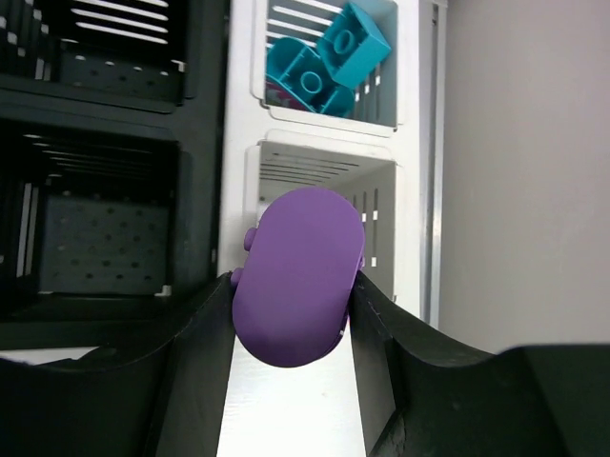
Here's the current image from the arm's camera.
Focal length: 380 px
### how far away is the spot at (468, 110) from the camera in this shot
Options: 80 centimeters | 20 centimeters | 40 centimeters
40 centimeters

### how far away is the spot at (226, 287) from the camera in this shot
Options: 3 centimeters | 2 centimeters | 6 centimeters | 13 centimeters
13 centimeters

### how far away is the spot at (244, 204) from the camera in this shot
Options: 17 centimeters | 36 centimeters
17 centimeters

### how far away is the spot at (131, 165) from the camera in this shot
Options: 20 centimeters | 35 centimeters
20 centimeters

### how far away is the spot at (45, 247) from the camera in this shot
Options: 44 centimeters | 23 centimeters | 86 centimeters
23 centimeters

